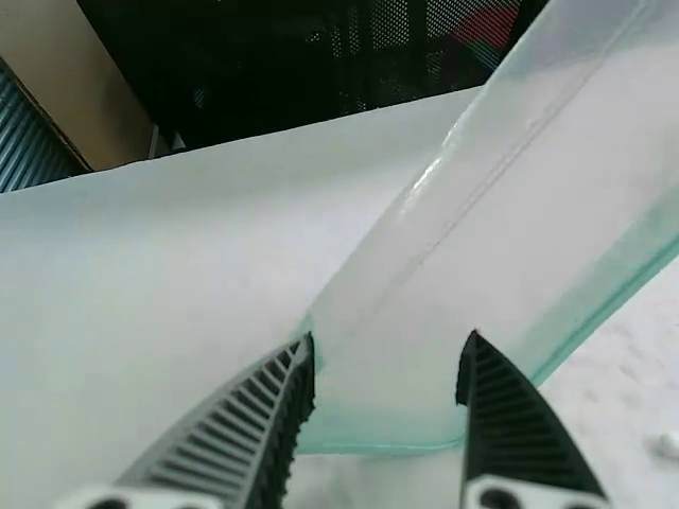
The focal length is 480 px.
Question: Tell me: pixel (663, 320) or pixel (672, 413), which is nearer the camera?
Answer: Pixel (672, 413)

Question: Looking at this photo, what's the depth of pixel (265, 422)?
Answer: 0.074 m

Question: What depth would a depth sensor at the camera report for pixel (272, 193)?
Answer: 0.401 m

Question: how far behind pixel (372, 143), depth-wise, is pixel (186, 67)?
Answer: 0.080 m

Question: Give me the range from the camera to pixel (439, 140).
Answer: 0.420 m

